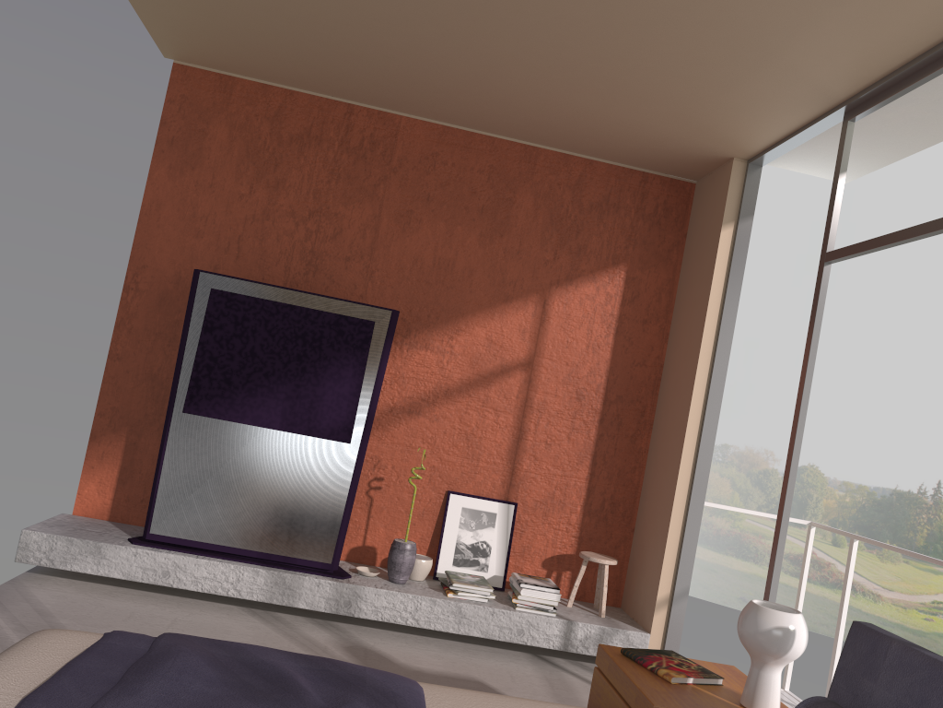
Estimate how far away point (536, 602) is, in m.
4.866
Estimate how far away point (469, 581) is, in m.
4.874
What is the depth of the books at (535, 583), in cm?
491.0
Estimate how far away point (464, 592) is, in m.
4.881
